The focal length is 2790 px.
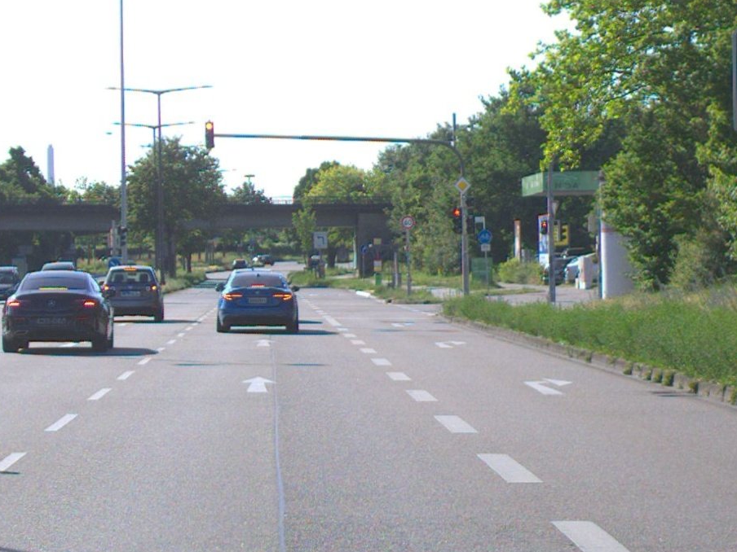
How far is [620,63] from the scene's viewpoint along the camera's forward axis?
2869 inches

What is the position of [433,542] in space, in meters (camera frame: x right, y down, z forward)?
(0.35, 1.44, 15.19)

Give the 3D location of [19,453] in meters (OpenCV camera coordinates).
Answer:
(-2.75, 1.40, 21.90)

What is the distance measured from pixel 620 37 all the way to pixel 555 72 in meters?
2.52

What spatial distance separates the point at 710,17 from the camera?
6906 cm

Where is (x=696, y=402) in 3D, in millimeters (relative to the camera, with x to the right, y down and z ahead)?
(3593, 1376, 30695)

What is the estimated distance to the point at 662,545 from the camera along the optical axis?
1523cm

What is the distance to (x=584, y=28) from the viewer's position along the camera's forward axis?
7647 cm

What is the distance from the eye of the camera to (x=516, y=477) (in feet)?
65.0

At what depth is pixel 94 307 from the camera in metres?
48.4

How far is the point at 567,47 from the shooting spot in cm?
7556

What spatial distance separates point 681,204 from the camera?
72727mm

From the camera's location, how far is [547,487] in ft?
62.3
